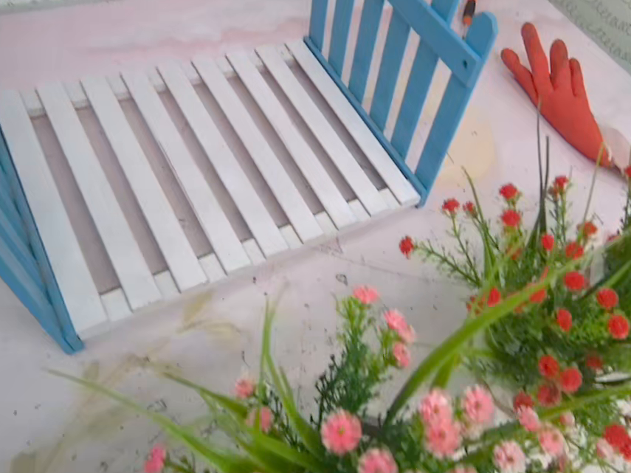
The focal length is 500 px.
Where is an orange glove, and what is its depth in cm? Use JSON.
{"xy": [554, 88], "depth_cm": 55.5}
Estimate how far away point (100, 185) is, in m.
0.351
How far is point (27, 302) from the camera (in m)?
0.258
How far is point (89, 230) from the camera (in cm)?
33.8
